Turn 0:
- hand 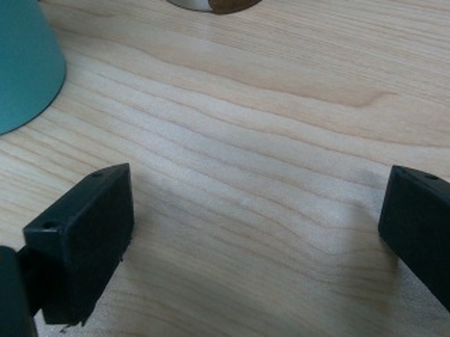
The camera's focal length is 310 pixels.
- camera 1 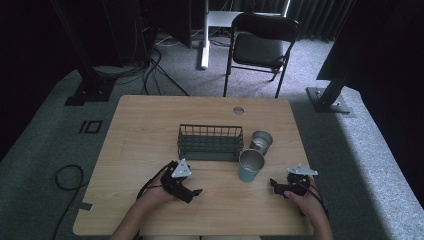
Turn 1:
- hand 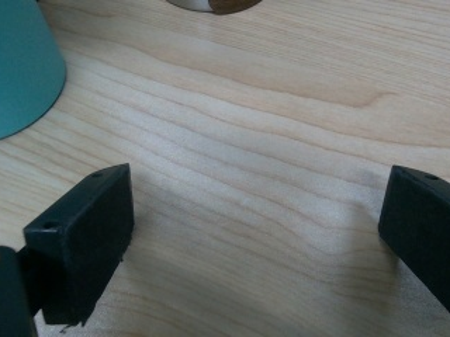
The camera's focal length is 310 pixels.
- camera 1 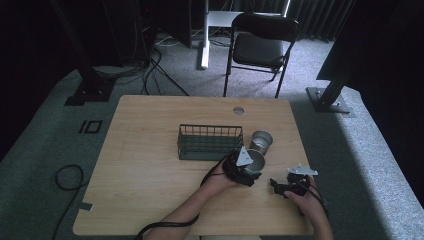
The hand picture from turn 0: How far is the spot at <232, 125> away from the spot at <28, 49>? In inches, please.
Roughly 3.1in in a straight line.
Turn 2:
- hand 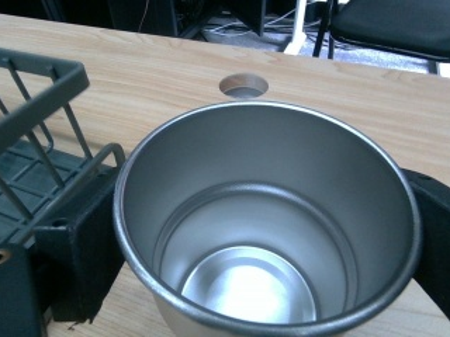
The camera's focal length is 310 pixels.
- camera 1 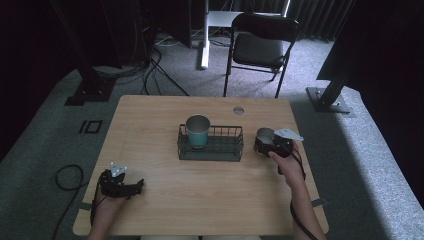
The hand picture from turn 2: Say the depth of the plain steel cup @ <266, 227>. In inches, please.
That's 4.9in.
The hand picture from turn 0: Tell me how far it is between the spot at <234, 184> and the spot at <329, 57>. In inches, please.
About 3.0in apart.
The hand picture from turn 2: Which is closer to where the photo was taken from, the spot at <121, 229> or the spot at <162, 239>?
Should be the spot at <121, 229>.
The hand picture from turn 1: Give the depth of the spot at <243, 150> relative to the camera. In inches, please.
4.6in.
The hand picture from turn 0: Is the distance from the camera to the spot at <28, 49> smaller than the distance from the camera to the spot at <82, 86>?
yes
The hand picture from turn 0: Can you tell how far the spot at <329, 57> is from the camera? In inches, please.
That's 5.4in.
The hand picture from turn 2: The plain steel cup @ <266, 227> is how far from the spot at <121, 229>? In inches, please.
They're about 2.8in apart.
